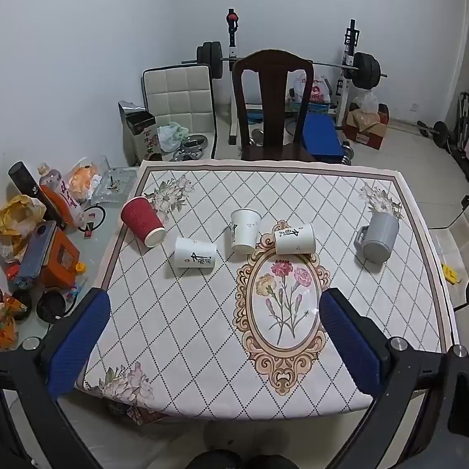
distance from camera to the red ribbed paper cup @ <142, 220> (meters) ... 0.59
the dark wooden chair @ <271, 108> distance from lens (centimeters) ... 123
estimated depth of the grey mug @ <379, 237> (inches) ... 19
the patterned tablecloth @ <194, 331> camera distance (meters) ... 0.48
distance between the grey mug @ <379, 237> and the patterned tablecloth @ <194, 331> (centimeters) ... 46
